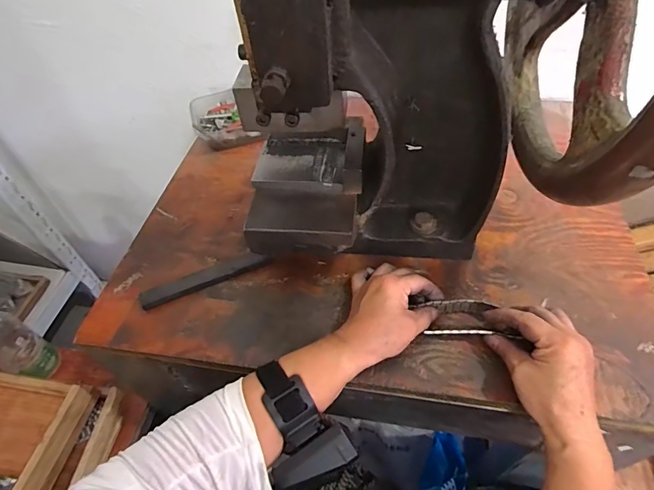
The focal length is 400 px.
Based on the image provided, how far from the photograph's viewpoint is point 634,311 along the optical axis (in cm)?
40.2

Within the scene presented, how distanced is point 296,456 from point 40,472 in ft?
1.127

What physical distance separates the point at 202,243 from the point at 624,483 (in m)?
0.605

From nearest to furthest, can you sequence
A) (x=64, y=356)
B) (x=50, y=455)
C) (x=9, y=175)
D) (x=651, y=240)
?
(x=50, y=455) < (x=651, y=240) < (x=64, y=356) < (x=9, y=175)

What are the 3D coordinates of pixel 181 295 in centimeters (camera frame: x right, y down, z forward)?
(-16.3, 5.6, 45.2)

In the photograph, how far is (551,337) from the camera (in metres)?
0.326

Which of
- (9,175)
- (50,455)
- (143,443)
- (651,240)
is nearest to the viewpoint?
(143,443)

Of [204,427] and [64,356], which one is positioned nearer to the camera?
[204,427]

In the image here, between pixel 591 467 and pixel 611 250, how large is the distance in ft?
0.842

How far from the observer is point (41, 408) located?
1.675 ft

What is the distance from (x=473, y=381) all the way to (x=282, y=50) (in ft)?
1.059

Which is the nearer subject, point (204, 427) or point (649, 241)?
point (204, 427)

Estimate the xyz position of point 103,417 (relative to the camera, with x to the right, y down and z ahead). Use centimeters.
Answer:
(-29.9, 23.1, 54.0)

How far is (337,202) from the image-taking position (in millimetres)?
420

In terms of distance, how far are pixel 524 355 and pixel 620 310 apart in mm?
142

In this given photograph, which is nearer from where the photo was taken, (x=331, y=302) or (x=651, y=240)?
(x=331, y=302)

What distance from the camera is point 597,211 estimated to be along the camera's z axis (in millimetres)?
480

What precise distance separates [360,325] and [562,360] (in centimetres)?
16.1

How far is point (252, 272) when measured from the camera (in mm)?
469

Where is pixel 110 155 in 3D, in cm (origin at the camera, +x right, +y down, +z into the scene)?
(-56.2, -23.3, 104.7)

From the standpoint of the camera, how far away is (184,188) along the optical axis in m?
0.584

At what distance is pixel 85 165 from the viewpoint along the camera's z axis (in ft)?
3.324

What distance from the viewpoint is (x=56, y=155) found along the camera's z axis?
955 mm
